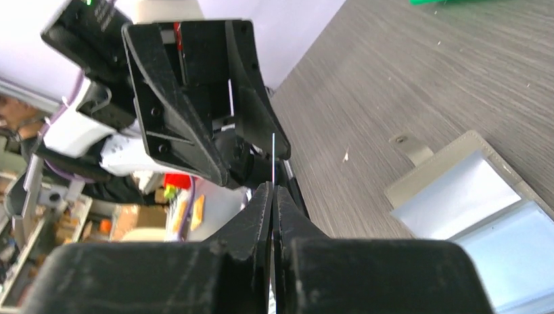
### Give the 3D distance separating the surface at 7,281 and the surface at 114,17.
I get 425.7 cm.

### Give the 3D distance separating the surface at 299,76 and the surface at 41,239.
I get 431.0 cm.

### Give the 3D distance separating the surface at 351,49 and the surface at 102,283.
I get 54.6 cm.

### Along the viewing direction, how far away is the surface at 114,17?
It's 25.8 cm away.

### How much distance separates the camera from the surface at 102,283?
The camera is 3.1 cm from the surface at 102,283.

